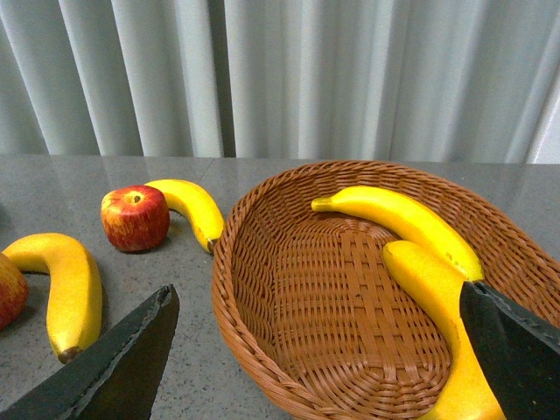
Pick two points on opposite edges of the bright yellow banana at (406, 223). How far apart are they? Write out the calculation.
Real span ≈ 15.6 cm
Edge pixels: (337, 193), (475, 254)
Span in pixels = √((475 − 337)² + (254 − 193)²) = 151 px
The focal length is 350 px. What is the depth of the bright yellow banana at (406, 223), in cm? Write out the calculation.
Distance = focal length × real span / span in pixels = 350 × 15.6 / 151 = 36.2 cm
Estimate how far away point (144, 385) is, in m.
0.080
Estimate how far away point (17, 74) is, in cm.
59.9
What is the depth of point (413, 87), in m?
0.597
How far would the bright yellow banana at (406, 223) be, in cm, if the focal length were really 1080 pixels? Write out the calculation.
Distance = focal length × real span / span in pixels = 1080 × 15.6 / 151 = 111.6 cm
